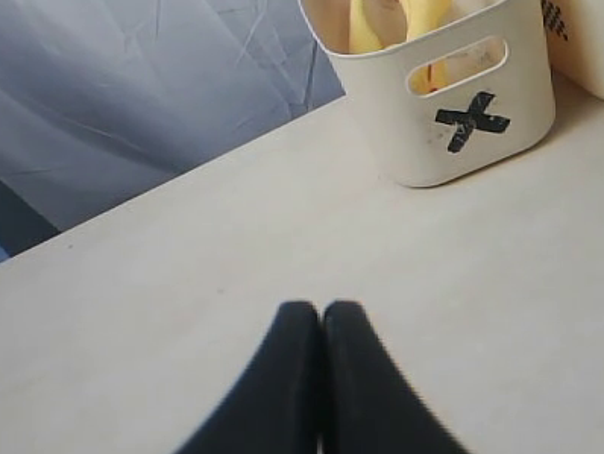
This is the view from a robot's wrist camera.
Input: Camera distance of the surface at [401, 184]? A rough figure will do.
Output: Around 65cm
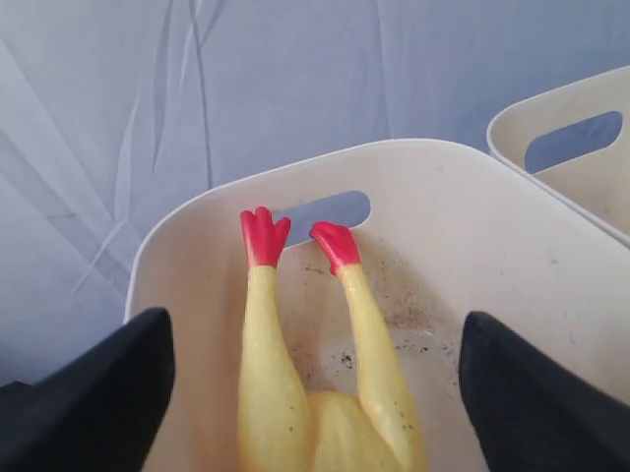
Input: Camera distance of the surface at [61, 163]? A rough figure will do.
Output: Around 36cm
